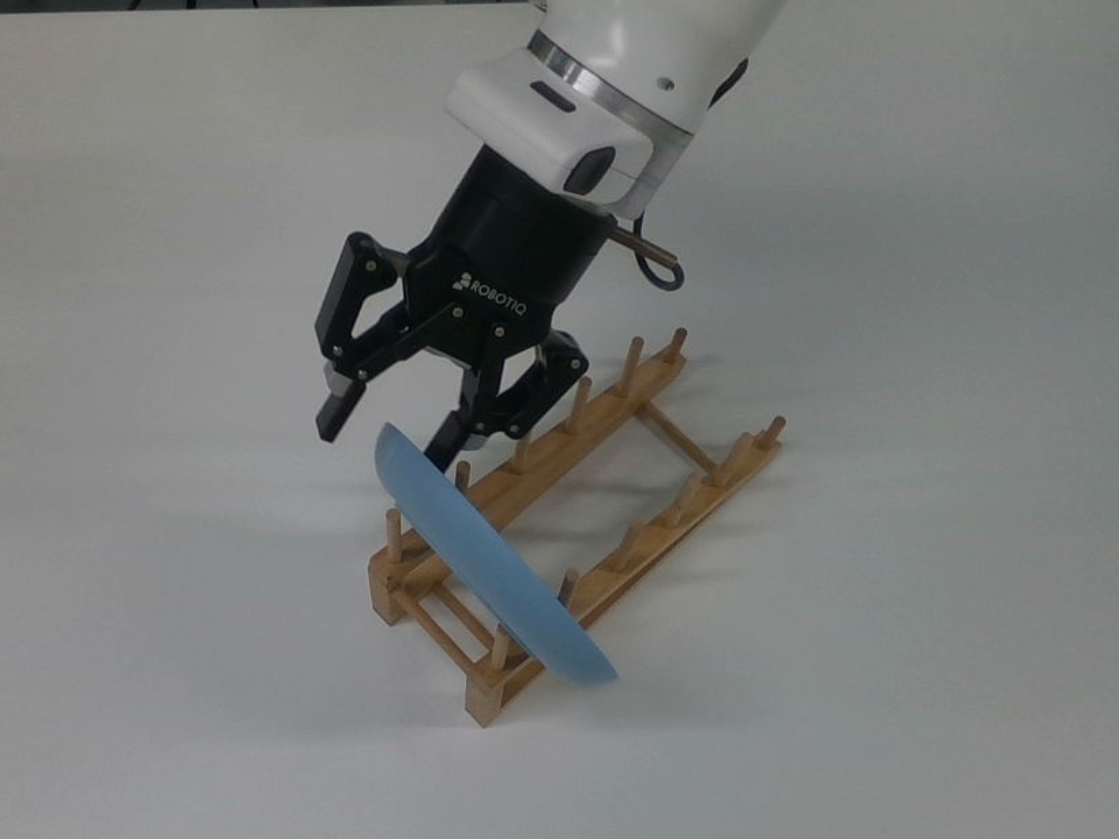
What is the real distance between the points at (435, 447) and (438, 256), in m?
0.116
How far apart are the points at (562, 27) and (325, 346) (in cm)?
18.2
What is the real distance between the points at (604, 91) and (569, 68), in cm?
1.9
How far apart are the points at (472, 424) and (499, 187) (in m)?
0.132
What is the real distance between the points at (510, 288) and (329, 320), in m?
0.096
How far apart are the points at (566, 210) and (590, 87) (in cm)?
5.5
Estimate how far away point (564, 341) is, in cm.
62.5
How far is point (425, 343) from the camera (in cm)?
59.3
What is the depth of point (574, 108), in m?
0.505
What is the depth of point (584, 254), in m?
0.569
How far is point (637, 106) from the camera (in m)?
0.523
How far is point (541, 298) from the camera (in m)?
0.573
